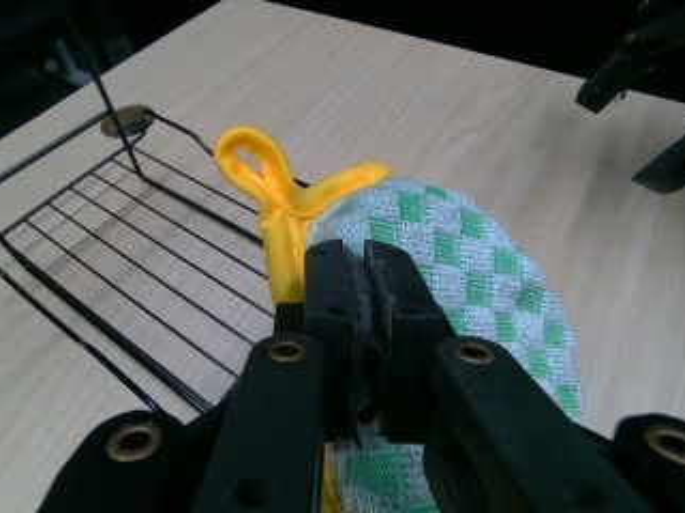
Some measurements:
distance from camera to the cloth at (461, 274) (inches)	5.0
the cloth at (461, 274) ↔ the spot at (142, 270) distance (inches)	9.4
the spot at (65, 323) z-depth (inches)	10.9
